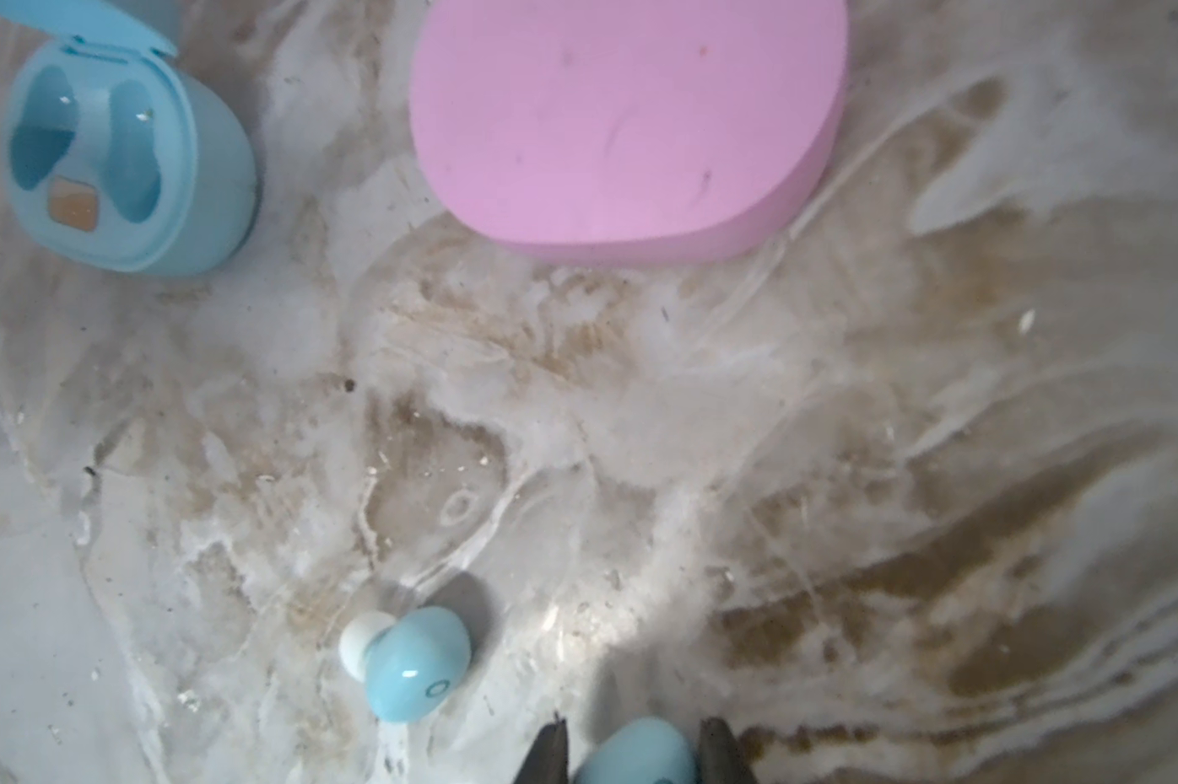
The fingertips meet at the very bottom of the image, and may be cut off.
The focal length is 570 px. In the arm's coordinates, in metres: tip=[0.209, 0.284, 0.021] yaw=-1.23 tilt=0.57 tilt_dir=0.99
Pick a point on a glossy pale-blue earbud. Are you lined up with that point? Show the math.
Glossy pale-blue earbud: at (637, 777)
Where the gripper would land: (626, 752)
Offset right in the picture ≈ 0.003 m
Offset up in the picture ≈ 0.000 m
Picture right, in the arm's axes = (cos(yaw), sin(yaw)) = (cos(-1.23), sin(-1.23)) = (0.334, -0.942)
Picture up, in the arm's axes = (-sin(yaw), cos(yaw)) = (0.942, 0.334)
Move = offset right × picture right + offset up × picture up = 0.003 × (0.334, -0.942) + 0.000 × (0.942, 0.334) = (0.001, -0.003) m
New position = tip + move = (0.209, 0.284) + (0.001, -0.003) = (0.210, 0.281) m
Distance to move = √(0.001² + (-0.003)²) = 0.003 m
Lined up (within 0.02 m)? 0.003 < 0.02, so yes
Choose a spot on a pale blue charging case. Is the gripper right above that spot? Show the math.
Pale blue charging case: at (131, 166)
Where the gripper would land: (626, 752)
Offset right in the picture ≈ -0.099 m
Offset up in the picture ≈ 0.099 m
Picture right, in the arm's axes = (cos(yaw), sin(yaw)) = (cos(-1.23), sin(-1.23)) = (0.334, -0.942)
Picture up, in the arm's axes = (-sin(yaw), cos(yaw)) = (0.942, 0.334)
Move = offset right × picture right + offset up × picture up = -0.099 × (0.334, -0.942) + 0.099 × (0.942, 0.334) = (0.060, 0.126) m
New position = tip + move = (0.209, 0.284) + (0.060, 0.126) = (0.269, 0.410) m
Distance to move = √(0.060² + 0.126²) = 0.140 m
Lined up (within 0.02 m)? 0.140 ≥ 0.02, so no
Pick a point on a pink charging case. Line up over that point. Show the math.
Pink charging case: at (631, 74)
Where the gripper would land: (626, 752)
Offset right in the picture ≈ 0.009 m
Offset up in the picture ≈ 0.091 m
Picture right, in the arm's axes = (cos(yaw), sin(yaw)) = (cos(-1.23), sin(-1.23)) = (0.334, -0.942)
Picture up, in the arm's axes = (-sin(yaw), cos(yaw)) = (0.942, 0.334)
Move = offset right × picture right + offset up × picture up = 0.009 × (0.334, -0.942) + 0.091 × (0.942, 0.334) = (0.089, 0.022) m
New position = tip + move = (0.209, 0.284) + (0.089, 0.022) = (0.298, 0.306) m
Distance to move = √(0.089² + 0.022²) = 0.092 m
Lined up to begin with (within 0.02 m)? 0.092 ≥ 0.02, so no
